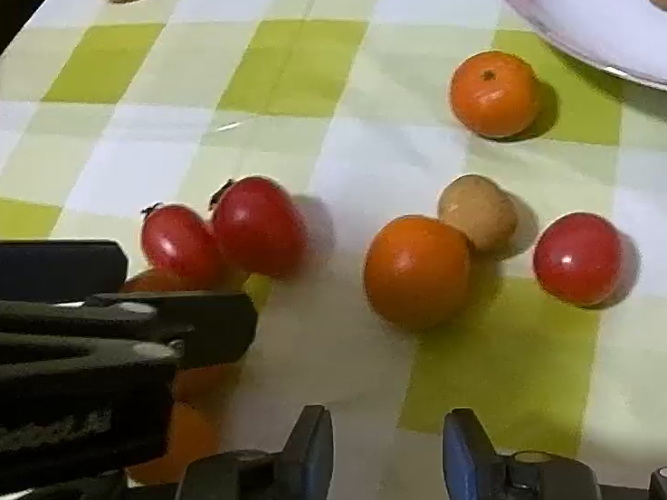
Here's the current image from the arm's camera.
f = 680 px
**Question:** Counting pixel columns from the left edge, does the red fruit at column 176, row 238 sit in a lower-numbered column than the tomato at column 577, row 258?
**Answer:** yes

**Question:** Would choosing the red fruit at column 176, row 238 be an error if the request was for whichever of the red fruit at column 176, row 238 and the tomato at column 577, row 258 is further left in the image?
**Answer:** no

